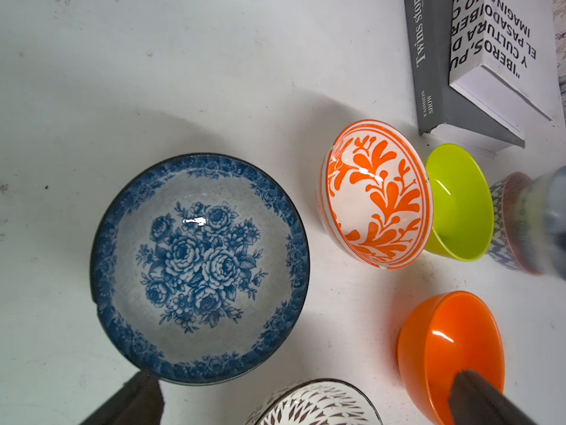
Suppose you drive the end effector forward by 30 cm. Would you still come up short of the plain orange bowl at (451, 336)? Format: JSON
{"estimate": false}
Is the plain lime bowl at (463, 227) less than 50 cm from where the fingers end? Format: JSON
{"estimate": true}
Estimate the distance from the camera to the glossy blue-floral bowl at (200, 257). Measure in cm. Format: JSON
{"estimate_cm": 21.2}
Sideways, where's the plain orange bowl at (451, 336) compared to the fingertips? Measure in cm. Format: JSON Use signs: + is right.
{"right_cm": 14.3}
